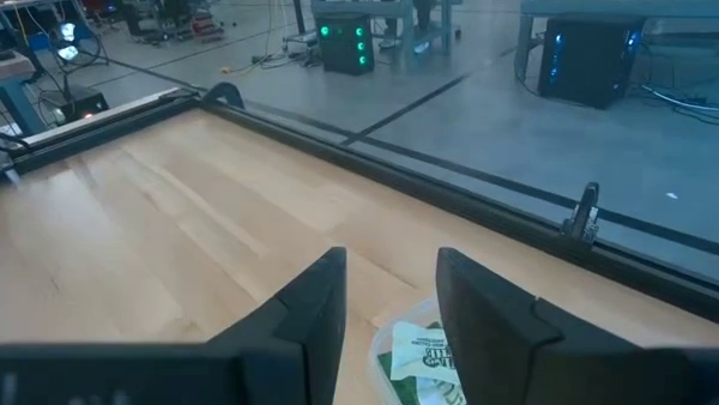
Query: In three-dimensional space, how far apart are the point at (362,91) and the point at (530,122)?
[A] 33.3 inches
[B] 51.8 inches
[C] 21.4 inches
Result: [B] 51.8 inches
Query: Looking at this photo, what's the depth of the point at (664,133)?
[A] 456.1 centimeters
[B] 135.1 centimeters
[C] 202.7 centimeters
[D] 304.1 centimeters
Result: [C] 202.7 centimeters
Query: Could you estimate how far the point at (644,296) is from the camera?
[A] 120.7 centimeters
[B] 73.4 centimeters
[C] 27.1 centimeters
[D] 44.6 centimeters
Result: [C] 27.1 centimeters
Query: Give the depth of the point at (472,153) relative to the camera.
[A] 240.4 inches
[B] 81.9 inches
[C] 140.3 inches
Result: [B] 81.9 inches
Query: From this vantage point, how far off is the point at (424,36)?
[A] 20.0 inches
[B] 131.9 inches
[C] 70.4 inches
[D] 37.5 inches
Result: [B] 131.9 inches
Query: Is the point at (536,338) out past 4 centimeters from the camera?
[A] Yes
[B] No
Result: [A] Yes
